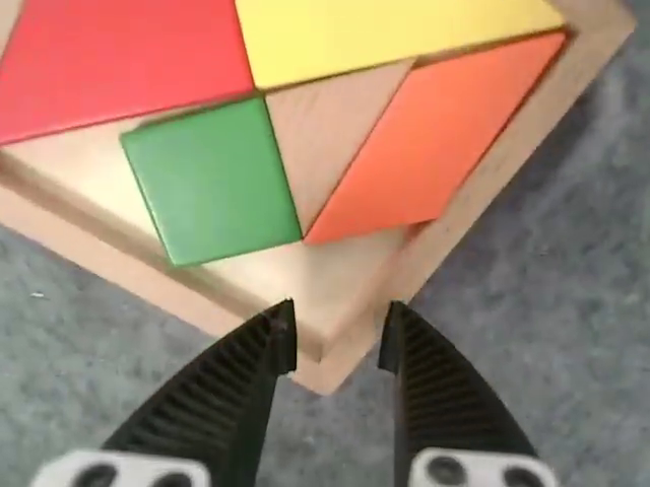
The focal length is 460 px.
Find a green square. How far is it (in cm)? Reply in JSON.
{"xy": [208, 179], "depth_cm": 11.0}
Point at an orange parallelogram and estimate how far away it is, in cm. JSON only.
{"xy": [437, 138], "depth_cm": 10.7}
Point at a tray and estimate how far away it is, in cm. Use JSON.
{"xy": [490, 175], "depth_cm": 11.0}
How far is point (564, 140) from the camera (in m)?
0.115
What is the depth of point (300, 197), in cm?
11.2
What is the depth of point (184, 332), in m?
0.135
